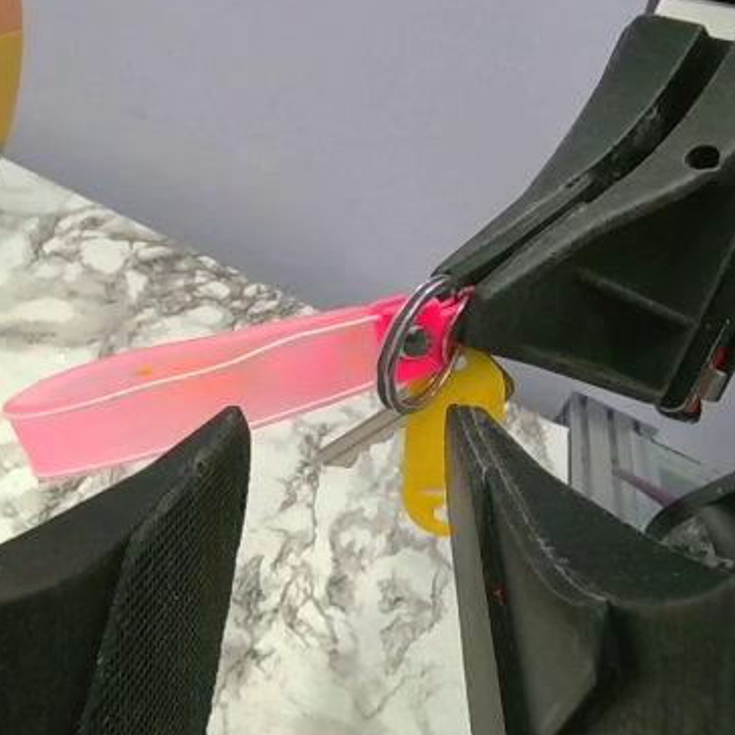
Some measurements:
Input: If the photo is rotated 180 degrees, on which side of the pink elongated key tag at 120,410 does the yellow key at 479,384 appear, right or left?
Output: left
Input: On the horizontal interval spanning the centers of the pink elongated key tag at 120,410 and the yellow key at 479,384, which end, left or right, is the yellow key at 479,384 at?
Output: right
